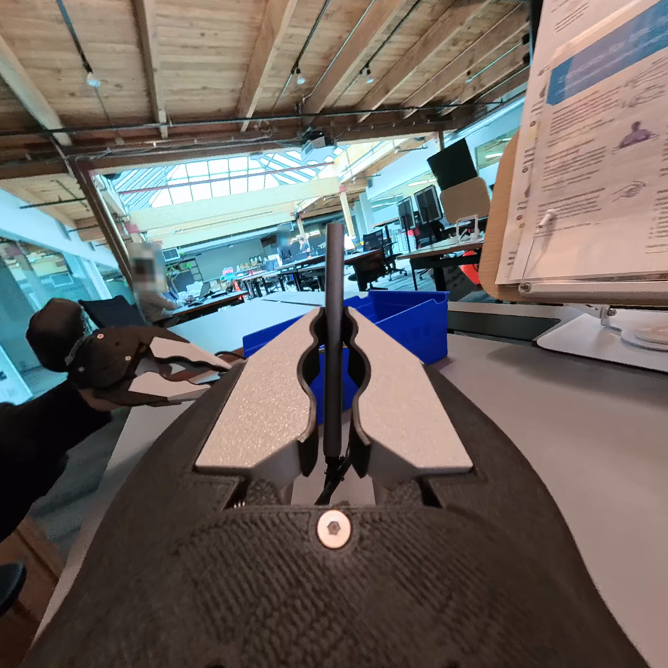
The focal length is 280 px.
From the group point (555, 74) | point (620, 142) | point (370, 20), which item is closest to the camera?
point (620, 142)

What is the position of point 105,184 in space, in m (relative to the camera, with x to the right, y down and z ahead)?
(-3.928, -2.576, 4.819)

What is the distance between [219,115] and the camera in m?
4.67

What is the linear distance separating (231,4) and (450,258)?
3431 mm

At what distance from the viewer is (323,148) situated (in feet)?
16.32

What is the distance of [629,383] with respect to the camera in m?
0.29

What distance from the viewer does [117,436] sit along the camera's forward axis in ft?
7.36

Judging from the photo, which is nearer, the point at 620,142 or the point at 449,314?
the point at 620,142

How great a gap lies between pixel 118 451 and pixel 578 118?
29.58 inches

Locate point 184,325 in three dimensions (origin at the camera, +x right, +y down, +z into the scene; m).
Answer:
(-0.849, -0.050, 1.592)

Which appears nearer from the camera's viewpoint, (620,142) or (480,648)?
(480,648)

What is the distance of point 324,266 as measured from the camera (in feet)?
12.23

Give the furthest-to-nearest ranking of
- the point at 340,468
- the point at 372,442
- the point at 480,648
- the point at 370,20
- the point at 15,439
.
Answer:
the point at 370,20, the point at 15,439, the point at 340,468, the point at 372,442, the point at 480,648

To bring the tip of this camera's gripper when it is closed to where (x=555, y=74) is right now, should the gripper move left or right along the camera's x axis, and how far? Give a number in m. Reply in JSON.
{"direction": "right", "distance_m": 0.270}

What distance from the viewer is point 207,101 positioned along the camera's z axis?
4.24 meters

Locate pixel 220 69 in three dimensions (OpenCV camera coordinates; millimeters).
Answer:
(-1484, -3467, 3672)

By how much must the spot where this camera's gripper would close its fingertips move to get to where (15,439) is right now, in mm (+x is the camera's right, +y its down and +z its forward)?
(-355, 132, 160)

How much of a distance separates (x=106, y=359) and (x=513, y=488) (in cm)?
38.1

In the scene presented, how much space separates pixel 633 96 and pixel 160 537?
0.48 metres

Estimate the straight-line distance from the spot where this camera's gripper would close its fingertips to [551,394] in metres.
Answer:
0.29

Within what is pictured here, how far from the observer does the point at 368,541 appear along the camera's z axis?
48mm

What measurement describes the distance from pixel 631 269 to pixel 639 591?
0.824 ft

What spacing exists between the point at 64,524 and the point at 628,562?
216.5cm

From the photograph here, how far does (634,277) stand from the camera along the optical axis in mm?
258

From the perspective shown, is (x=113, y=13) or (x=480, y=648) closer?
(x=480, y=648)

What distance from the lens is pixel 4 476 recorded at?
1.004ft

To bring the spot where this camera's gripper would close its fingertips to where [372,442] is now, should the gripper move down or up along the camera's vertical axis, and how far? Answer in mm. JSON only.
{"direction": "down", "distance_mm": 41}
